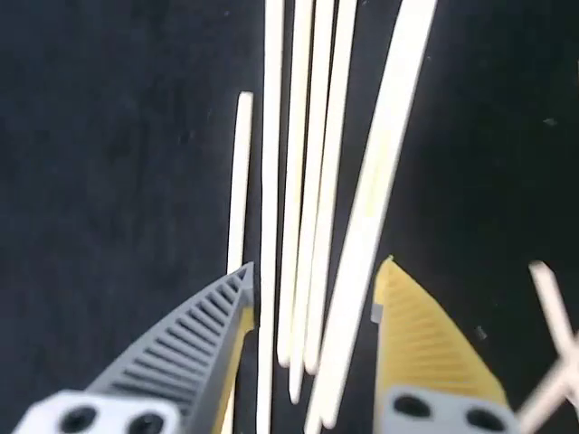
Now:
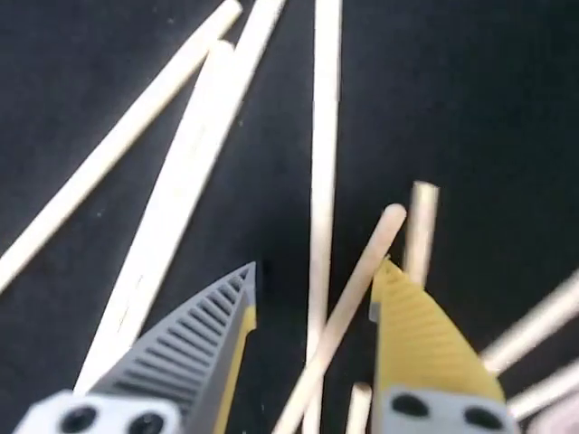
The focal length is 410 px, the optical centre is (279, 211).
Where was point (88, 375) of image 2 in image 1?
[340, 299]
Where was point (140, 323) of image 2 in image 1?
[374, 243]
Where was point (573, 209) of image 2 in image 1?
out of view
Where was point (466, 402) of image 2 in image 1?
on the gripper
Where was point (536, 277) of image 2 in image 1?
out of view
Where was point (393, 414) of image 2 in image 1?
on the gripper
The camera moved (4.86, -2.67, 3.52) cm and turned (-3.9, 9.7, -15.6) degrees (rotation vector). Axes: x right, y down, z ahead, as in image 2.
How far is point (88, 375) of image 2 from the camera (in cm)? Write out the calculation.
In image 1: (340, 299)
Lens distortion: small
Corrected for the turn = (340, 299) rotated by (3.9, -9.7, 15.6) degrees = (249, 274)
Disparity in x = 249 − 88 = 161 px
Pixels from centre = 249 − 279 = -30 px
Depth = (focal length × move right − pixels from centre × move ahead) ÷ disparity = (410 × 4.86 − (-30) × 3.52) ÷ 161 = (1992.6 − (-105.6)) ÷ 161 = 2098.2 ÷ 161 = 13.0 cm
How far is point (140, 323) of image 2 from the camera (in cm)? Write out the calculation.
In image 1: (374, 243)
Lens distortion: small
Corrected for the turn = (374, 243) rotated by (3.9, -9.7, 15.6) degrees = (296, 229)
Disparity in x = 296 − 140 = 156 px
Pixels from centre = 296 − 279 = 17 px
Depth = (focal length × move right − pixels from centre × move ahead) ÷ disparity = (410 × 4.86 − 17 × 3.52) ÷ 156 = (1992.6 − 59.84) ÷ 156 = 1932.76 ÷ 156 = 12.4 cm
